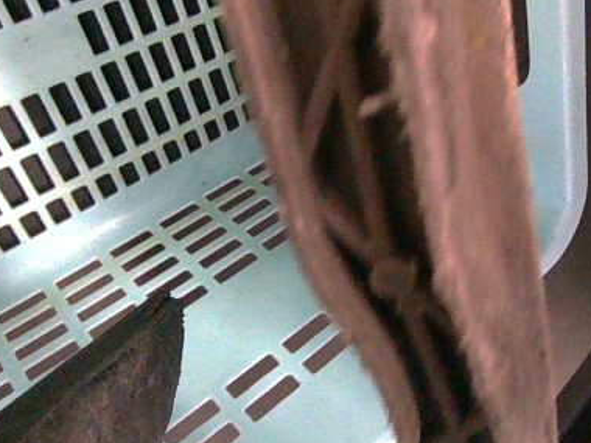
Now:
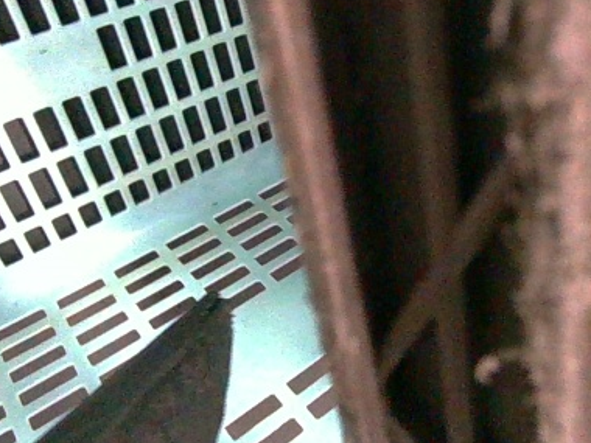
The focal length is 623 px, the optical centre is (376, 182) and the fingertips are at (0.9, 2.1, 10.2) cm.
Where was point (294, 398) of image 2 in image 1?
[290, 356]
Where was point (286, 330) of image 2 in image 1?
[279, 295]
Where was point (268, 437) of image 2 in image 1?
[266, 393]
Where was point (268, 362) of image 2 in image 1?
[263, 325]
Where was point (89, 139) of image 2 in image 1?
[77, 123]
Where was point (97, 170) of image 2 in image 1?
[87, 154]
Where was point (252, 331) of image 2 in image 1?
[247, 299]
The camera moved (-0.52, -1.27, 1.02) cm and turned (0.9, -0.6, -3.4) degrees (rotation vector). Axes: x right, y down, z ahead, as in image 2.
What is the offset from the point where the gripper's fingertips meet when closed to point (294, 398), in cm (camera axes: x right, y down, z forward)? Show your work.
Same point in image 1: (290, 356)
Lens distortion: small
With the camera's turn undone = (290, 356) rotated by (-0.9, 0.6, 3.4) degrees = (286, 361)
Disparity in y = 361 − 398 = -37 px
Pixels from centre = 361 − 182 = 179 px
Depth = (focal length × move down − pixels from centre × move ahead) ÷ disparity = (623 × (-1.27) − 179 × 1.02) ÷ (-37) = (-791.21 − 182.58) ÷ (-37) = -973.79 ÷ (-37) = 26.3 cm
Right of the camera = (x − centre x) × depth ÷ focal length = (294 − 376) × 26.3 ÷ 623 = -3.5 cm
Down from the camera = (y − centre y) × depth ÷ focal length = (398 − 182) × 26.3 ÷ 623 = 9.1 cm
Offset = (right, down, depth) − fingertips = (-3.5, 9.1, 26.3) − (0.9, 2.1, 10.2) = (-4.4, 7.0, 16.1) cm
If I closed now, would that point be between the fingertips? no
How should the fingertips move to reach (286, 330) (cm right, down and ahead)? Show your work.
Same point in image 1: (279, 295)
Lens distortion: small
With the camera's turn undone = (279, 295) rotated by (-0.9, 0.6, 3.4) degrees = (279, 299)
Disparity in y = 299 − 330 = -31 px
Pixels from centre = 299 − 182 = 117 px
Depth = (focal length × move down − pixels from centre × move ahead) ÷ disparity = (623 × (-1.27) − 117 × 1.02) ÷ (-31) = (-791.21 − 119.34) ÷ (-31) = -910.55 ÷ (-31) = 29.4 cm
Right of the camera = (x − centre x) × depth ÷ focal length = (286 − 376) × 29.4 ÷ 623 = -4.2 cm
Down from the camera = (y − centre y) × depth ÷ focal length = (330 − 182) × 29.4 ÷ 623 = 7.0 cm
Offset = (right, down, depth) − fingertips = (-4.2, 7.0, 29.4) − (0.9, 2.1, 10.2) = (-5.1, 4.9, 19.2) cm
If I closed now, would that point be between the fingertips? no
